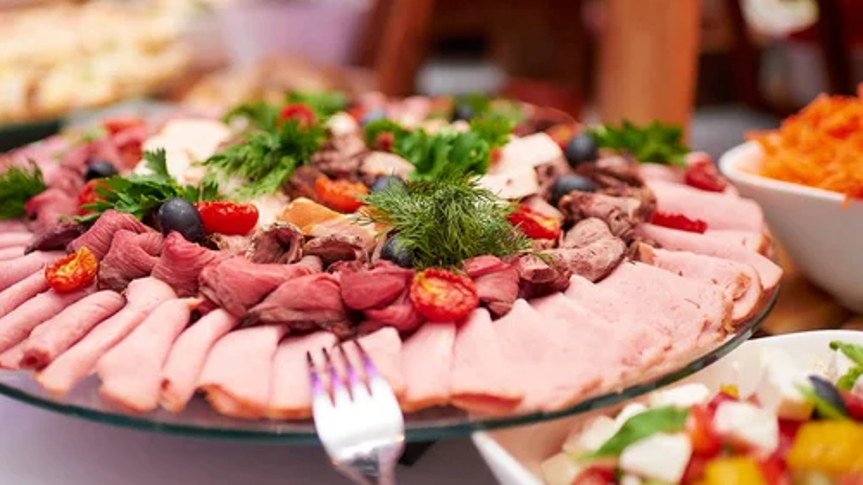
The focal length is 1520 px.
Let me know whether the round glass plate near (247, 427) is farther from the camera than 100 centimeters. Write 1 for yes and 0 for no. 0
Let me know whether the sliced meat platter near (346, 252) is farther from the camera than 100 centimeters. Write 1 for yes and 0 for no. 0
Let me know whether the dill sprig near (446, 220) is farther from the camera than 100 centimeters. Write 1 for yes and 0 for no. 0
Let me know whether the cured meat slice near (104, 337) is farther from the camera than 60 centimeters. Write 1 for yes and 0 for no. 1
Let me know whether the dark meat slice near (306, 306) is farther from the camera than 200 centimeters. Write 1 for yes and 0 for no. 0
